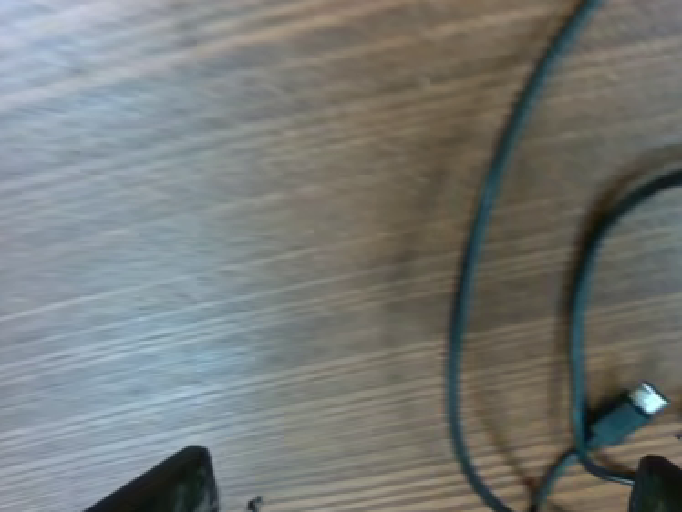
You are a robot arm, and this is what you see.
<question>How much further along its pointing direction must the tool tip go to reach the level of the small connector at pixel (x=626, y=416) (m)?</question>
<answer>roughly 0.057 meters</answer>
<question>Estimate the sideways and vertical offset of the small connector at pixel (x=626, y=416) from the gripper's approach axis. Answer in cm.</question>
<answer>right: 5.4 centimeters; down: 3.5 centimeters</answer>
